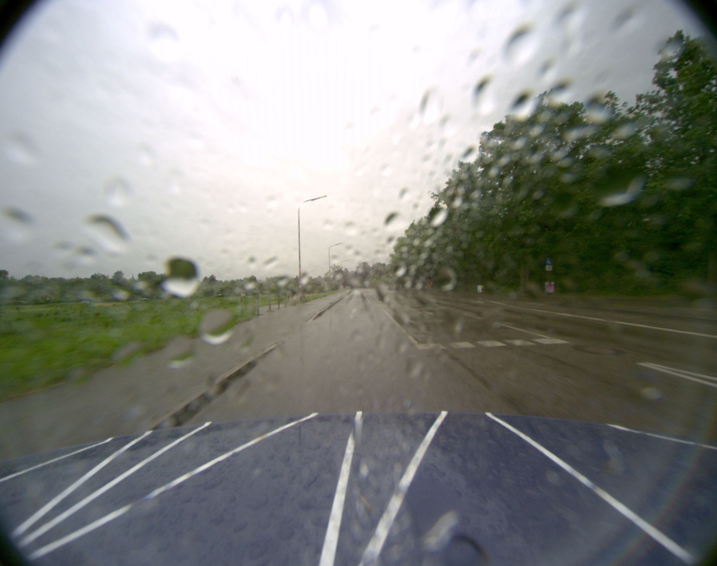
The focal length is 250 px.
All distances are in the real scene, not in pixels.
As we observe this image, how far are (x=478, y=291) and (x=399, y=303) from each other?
49.2 feet

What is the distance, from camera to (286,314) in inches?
532

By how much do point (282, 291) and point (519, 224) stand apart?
49807mm

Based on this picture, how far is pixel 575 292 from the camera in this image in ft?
71.7

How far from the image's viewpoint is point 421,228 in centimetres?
3838

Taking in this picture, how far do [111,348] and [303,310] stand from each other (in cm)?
1031

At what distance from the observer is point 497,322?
996 cm

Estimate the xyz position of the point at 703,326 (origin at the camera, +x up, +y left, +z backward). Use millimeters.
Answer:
(-1200, -10107, -7412)

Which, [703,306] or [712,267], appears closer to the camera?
[703,306]

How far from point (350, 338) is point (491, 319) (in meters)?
6.76

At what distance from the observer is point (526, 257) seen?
24.6m

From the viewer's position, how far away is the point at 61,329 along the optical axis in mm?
27033

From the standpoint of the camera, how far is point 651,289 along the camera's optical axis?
17.3m

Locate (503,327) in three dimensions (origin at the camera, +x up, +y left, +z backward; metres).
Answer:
(-1.49, -5.11, -8.94)

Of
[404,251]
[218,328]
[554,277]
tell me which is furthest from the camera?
[404,251]

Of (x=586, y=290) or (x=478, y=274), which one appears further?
(x=478, y=274)

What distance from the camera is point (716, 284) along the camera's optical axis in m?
14.6

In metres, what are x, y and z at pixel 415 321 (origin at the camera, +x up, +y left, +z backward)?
(-1.56, -2.48, -11.14)

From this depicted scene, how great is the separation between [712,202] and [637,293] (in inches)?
288

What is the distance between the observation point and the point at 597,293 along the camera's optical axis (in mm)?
19994

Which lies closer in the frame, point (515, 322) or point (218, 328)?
point (218, 328)

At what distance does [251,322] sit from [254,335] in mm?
2533

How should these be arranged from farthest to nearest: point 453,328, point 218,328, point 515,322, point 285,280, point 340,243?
point 285,280, point 340,243, point 515,322, point 453,328, point 218,328
